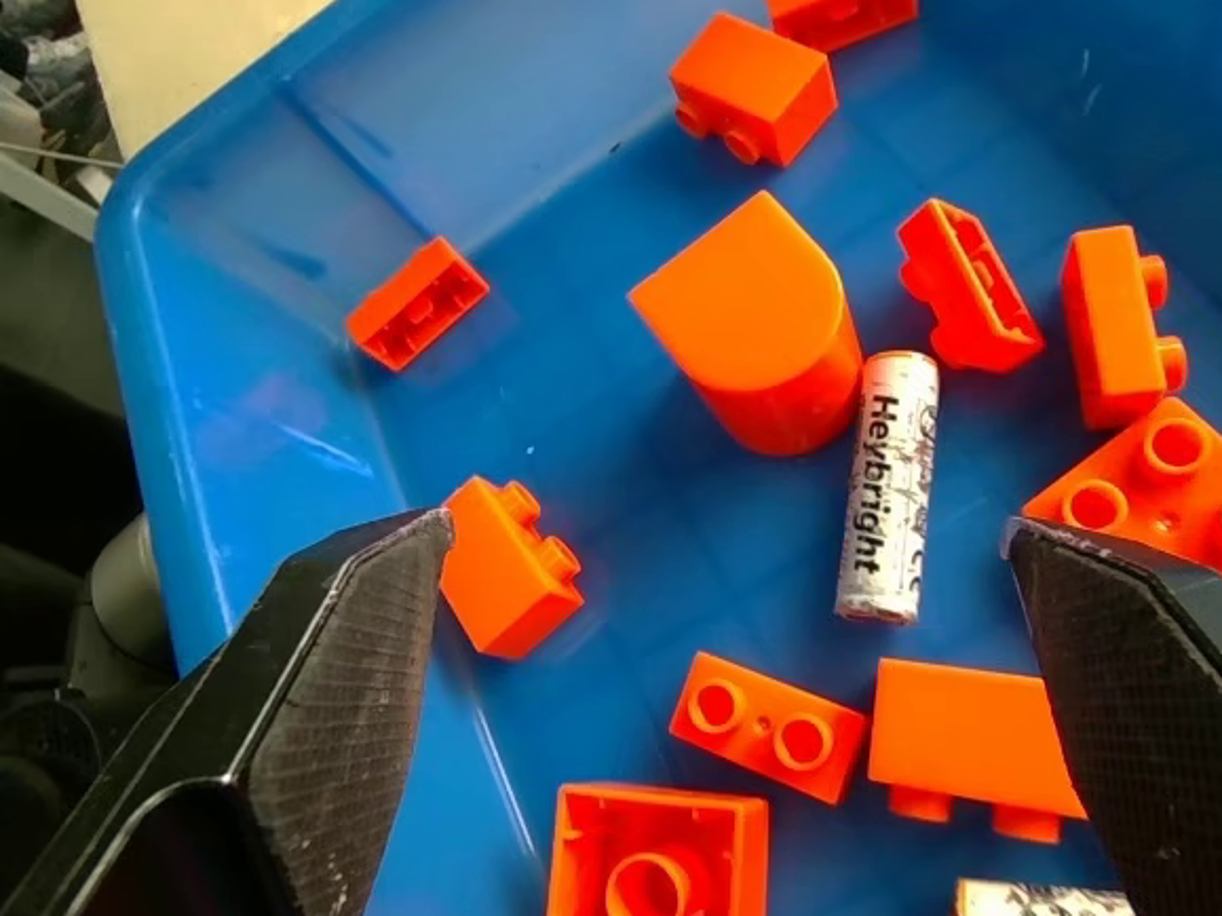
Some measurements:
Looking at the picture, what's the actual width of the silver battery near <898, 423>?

approximately 13 mm

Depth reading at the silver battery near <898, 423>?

approximately 142 mm

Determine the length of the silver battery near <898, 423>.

approximately 46 mm

